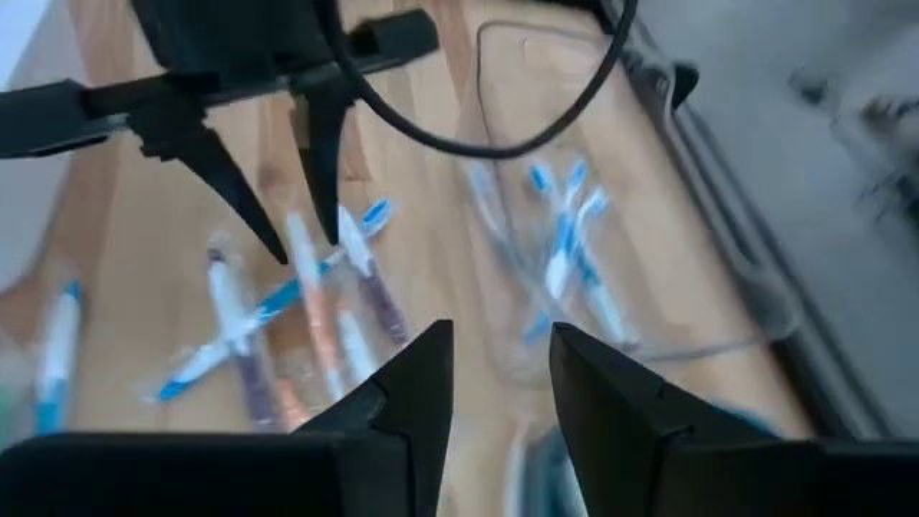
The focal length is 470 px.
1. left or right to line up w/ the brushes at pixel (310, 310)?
I'm going with left.
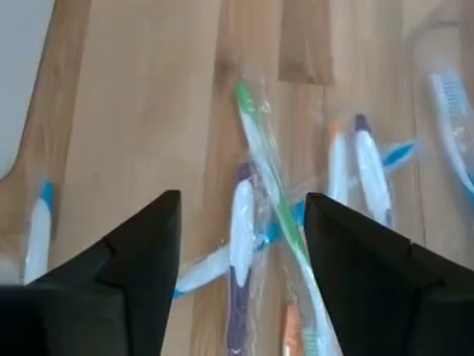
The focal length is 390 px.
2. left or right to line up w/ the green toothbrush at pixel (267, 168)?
I'm going with right.
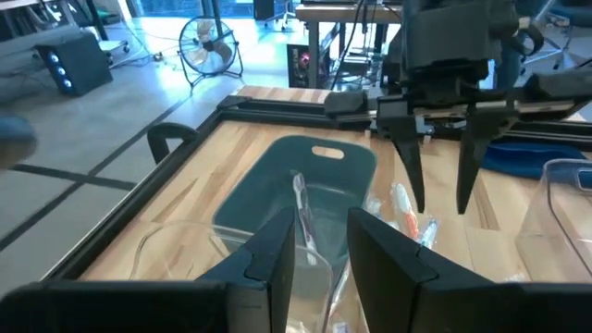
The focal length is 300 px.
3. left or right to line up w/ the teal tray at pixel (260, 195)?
I'm going with left.
